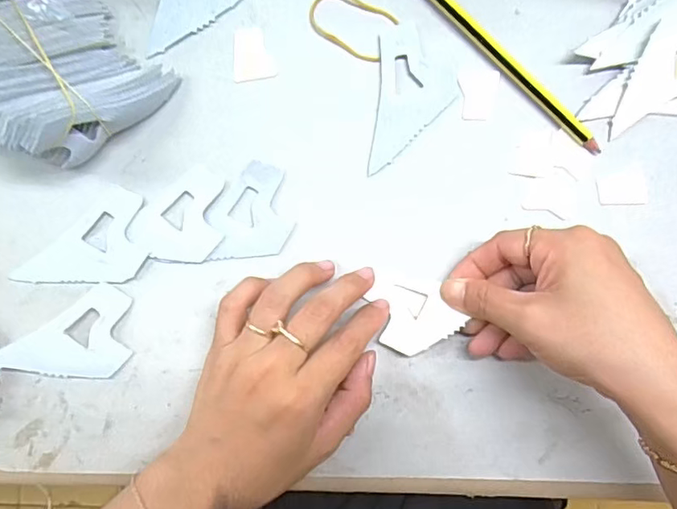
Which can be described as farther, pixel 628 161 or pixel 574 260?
pixel 628 161

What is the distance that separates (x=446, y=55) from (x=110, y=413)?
28.5 centimetres

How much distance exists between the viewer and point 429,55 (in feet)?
1.001

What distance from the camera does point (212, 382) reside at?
0.283m

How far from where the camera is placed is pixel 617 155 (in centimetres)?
31.1

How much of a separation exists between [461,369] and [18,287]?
0.265 meters

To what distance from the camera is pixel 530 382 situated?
0.321 m

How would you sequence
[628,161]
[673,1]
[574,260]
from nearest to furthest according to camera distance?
[574,260] < [673,1] < [628,161]

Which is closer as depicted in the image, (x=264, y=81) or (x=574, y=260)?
(x=574, y=260)

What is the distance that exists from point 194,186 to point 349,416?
0.509 ft

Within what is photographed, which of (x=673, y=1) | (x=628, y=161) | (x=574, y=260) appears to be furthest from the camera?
(x=628, y=161)

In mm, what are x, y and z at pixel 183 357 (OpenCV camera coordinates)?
(-91, 60, 315)

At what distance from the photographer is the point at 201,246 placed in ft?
1.007

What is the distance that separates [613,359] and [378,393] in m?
0.133

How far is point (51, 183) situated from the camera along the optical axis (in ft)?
1.007

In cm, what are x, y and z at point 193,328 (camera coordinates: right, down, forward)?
(-8.5, 4.4, 31.4)

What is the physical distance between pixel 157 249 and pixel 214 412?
0.099 meters

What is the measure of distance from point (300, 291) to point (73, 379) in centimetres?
14.8

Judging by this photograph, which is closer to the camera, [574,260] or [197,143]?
[574,260]

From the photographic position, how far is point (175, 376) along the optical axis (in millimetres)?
316

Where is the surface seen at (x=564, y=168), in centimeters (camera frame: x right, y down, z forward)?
(13.1, -5.0, 31.0)

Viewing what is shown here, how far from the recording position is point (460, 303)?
0.297m

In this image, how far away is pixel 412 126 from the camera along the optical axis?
1.015 ft
